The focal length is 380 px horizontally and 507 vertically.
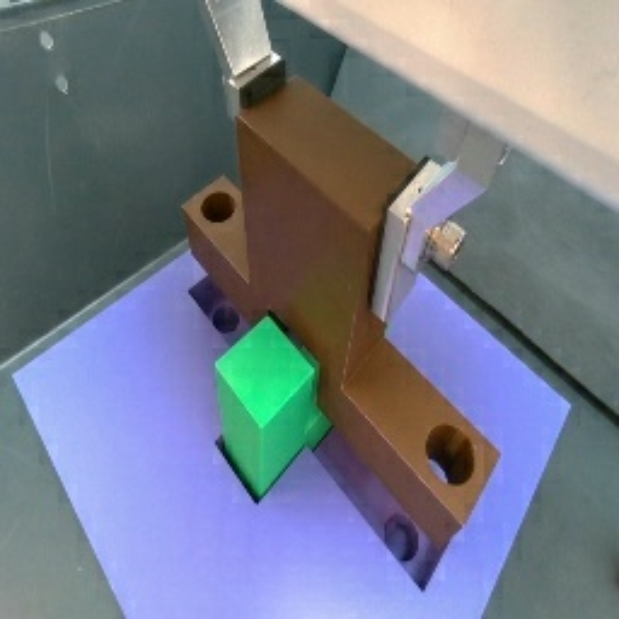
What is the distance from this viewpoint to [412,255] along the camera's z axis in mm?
108

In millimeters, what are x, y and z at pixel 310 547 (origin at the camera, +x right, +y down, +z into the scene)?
(4, 84, 175)

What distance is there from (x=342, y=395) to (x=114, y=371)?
0.131 metres

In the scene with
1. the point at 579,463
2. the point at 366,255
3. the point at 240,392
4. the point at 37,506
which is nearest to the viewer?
the point at 366,255

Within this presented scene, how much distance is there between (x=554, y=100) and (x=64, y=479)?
214mm

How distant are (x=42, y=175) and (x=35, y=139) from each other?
1.8cm

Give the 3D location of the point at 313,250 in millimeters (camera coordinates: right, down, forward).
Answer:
(4, -15, 131)

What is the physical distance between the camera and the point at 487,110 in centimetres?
6.8

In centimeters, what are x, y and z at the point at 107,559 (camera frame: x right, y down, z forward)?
(-8.6, 8.3, 16.5)

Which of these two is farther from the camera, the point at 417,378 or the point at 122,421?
the point at 122,421

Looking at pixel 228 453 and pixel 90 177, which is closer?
pixel 228 453

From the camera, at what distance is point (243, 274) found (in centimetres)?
18.9

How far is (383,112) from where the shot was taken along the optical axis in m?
0.378

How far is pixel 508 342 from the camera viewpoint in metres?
0.320

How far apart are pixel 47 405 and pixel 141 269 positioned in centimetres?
13.9

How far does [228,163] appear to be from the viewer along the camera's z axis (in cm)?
35.2

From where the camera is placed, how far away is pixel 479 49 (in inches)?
2.58

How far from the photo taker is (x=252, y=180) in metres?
0.139

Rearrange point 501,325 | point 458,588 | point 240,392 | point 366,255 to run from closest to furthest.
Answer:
point 366,255 < point 240,392 < point 458,588 < point 501,325

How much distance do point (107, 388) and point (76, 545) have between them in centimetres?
7.3

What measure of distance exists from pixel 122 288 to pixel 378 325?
0.233 meters

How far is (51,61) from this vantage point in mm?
237

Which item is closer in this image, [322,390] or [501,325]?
[322,390]
